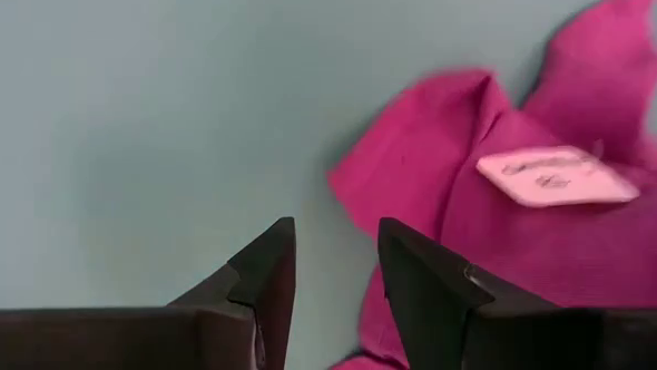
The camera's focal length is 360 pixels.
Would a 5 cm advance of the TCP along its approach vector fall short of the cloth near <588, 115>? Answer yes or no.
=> yes
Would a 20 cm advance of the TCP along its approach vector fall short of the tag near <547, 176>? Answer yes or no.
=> no
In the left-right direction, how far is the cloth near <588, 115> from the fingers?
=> 5.8 in to the right
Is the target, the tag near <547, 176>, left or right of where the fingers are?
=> right
